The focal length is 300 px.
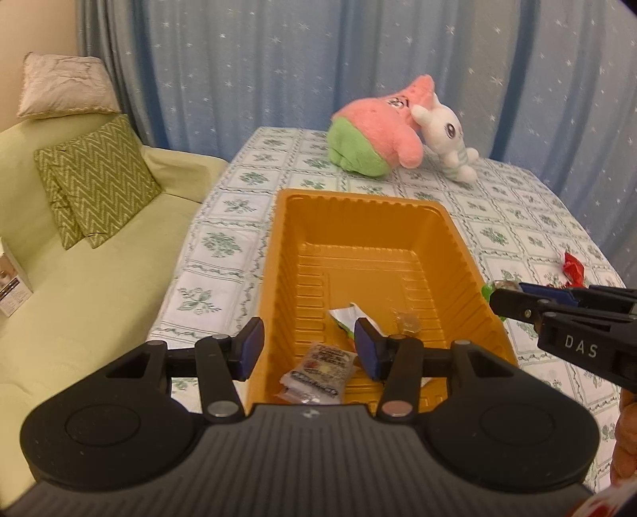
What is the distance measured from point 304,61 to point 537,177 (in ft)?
2.655

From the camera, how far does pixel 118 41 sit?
770mm

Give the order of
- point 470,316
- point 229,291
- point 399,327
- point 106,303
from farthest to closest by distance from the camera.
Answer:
point 106,303, point 229,291, point 399,327, point 470,316

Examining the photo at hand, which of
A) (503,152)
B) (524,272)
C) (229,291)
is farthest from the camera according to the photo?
(503,152)

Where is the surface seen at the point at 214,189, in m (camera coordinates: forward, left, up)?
(0.460, 0.155, 0.101)

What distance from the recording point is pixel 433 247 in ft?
1.135

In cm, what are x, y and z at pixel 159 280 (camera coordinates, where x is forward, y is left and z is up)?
(75.5, 42.0, -8.0)

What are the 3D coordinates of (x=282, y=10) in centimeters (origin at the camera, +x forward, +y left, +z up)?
(64.8, 7.9, 70.1)

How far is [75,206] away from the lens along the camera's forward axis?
29.77 inches

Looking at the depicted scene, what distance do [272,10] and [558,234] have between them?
937 mm

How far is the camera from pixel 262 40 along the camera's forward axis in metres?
0.727

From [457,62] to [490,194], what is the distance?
40.8 cm

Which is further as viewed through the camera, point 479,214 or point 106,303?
point 106,303

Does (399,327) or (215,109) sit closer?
(399,327)

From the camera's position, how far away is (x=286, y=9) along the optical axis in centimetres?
64.5

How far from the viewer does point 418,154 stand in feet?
1.428

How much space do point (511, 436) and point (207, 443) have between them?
0.063 meters

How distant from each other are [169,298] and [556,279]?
55.8cm

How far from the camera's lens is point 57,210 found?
2.457 ft

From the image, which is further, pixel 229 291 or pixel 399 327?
pixel 229 291

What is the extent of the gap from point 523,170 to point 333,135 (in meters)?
0.601

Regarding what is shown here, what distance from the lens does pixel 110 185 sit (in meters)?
0.841

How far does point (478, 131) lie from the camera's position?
0.660 m
